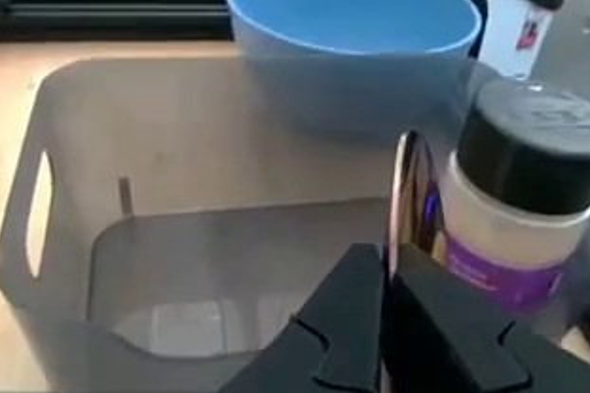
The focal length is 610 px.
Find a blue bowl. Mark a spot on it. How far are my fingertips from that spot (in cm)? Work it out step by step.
Where the fingertips would meet: at (381, 266), depth: about 10.9 cm
Blue bowl: at (353, 29), depth: about 41.1 cm
Forward = object depth - fingertip depth = 41.1 - 10.9 = 30.2 cm
Right of the fingertips: about 1.1 cm
Down from the fingertips: about -10.8 cm
Straight-line distance = sqrt(forward^2 + right^2 + down^2) = sqrt(30.2^2 + 1.1^2 + (-10.8)^2) = 32.1 cm
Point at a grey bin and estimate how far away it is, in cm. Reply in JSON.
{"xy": [211, 207], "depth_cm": 30.0}
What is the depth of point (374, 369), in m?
0.063
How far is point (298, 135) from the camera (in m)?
0.312
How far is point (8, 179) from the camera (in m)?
0.311
